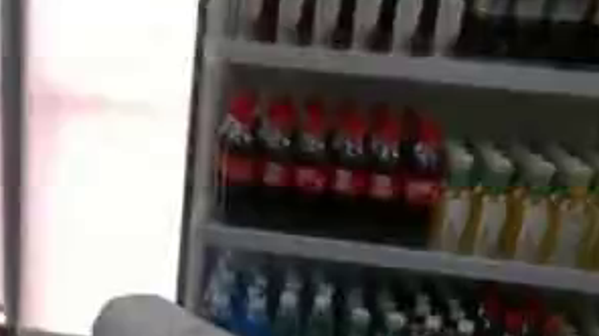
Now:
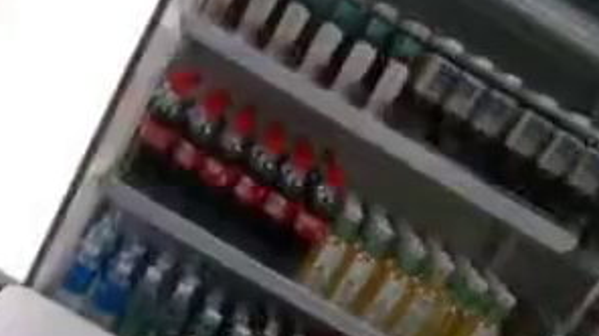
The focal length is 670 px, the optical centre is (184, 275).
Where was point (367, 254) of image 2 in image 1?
[492, 193]
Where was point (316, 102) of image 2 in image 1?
[381, 69]
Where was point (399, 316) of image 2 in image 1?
[552, 241]
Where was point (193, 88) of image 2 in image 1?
[254, 108]
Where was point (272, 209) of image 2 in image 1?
[378, 191]
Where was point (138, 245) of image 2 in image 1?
[261, 277]
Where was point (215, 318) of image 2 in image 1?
[364, 316]
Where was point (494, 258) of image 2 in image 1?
out of view
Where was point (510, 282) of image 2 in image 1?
out of view
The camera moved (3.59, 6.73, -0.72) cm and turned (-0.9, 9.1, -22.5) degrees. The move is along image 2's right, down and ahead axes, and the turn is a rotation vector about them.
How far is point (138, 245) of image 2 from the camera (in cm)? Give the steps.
Match in image 1: (261, 277)
Lens distortion: small
With the camera's turn undone = (261, 277) rotated by (0.9, -9.1, 22.5) degrees = (152, 275)
Shift in y = 275 - 245 = 30 px
Pixels from centre = 275 - 275 = 0 px
Depth = (focal length * move down - pixels from centre * move ahead) / shift = (670 * 6.73 - 0 * (-0.72)) / 30 = (4509.1 - 0) / 30 = 4509.1 / 30 = 150.3 cm
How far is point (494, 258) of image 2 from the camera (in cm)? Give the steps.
Match in image 1: out of view, so can't triangulate
Depth by eye: about 166.7 cm
